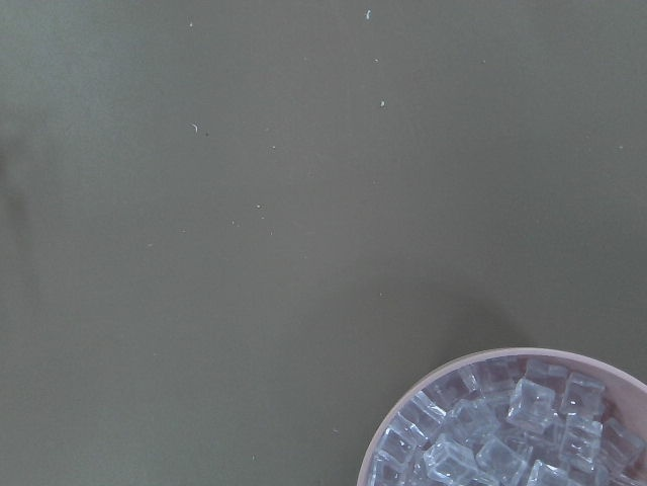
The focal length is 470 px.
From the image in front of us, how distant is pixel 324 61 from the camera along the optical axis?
14.72 inches

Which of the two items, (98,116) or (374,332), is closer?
(374,332)

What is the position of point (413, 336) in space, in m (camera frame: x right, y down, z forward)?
(0.069, 0.070, 0.362)

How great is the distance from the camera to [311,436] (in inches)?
14.69

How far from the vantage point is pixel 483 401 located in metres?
0.295

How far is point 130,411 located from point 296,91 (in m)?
0.299

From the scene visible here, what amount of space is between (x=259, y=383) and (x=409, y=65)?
0.277 meters

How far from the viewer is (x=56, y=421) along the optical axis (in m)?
0.407

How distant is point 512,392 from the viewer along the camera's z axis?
29.3 cm

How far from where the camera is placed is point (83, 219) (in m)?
0.404

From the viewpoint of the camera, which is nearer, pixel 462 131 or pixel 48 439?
pixel 462 131

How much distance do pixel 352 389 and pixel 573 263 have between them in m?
0.190

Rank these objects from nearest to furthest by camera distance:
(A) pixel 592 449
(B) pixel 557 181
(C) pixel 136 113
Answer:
1. (A) pixel 592 449
2. (B) pixel 557 181
3. (C) pixel 136 113

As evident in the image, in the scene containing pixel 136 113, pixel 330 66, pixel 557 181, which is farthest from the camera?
pixel 136 113

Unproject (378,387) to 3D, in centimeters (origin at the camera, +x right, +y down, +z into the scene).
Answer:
(4.2, 11.0, 36.5)

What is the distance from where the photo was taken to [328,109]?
0.373 m

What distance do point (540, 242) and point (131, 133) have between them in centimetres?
34.0

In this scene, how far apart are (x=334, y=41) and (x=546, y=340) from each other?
281 millimetres

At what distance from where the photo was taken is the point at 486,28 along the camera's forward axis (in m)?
0.355

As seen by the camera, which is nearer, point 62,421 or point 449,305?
point 449,305

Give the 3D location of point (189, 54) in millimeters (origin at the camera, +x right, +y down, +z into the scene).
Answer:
(-112, -159, 391)

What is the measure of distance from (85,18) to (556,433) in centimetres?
48.5

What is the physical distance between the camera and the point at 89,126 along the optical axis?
0.404 metres
